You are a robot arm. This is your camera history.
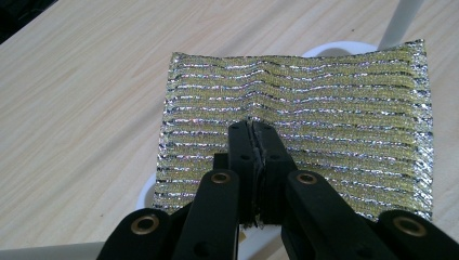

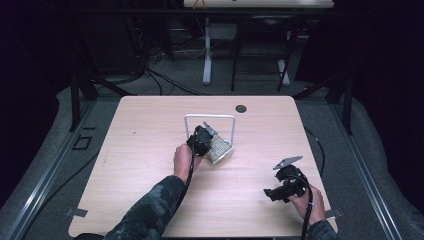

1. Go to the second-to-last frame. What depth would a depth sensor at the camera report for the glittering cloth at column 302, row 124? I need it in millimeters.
126 millimeters
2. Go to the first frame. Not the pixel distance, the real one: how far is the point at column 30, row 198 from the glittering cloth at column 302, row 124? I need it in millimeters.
206 millimeters
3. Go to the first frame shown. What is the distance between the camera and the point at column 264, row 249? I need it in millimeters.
123 millimeters
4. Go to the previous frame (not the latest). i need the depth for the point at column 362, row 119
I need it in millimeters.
115 millimeters
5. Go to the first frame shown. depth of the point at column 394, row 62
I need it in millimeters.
116 millimeters
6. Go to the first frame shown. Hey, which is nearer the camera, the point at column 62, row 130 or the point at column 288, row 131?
the point at column 288, row 131
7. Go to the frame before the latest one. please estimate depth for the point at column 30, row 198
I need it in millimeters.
179 millimeters
